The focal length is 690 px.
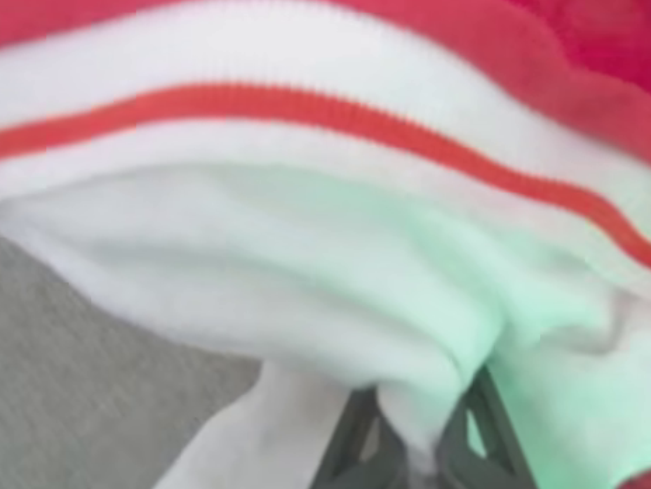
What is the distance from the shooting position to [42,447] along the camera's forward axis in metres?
0.162

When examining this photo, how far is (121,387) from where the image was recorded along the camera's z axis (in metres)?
0.162

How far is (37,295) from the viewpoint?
16.6cm

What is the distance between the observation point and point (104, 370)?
0.163m
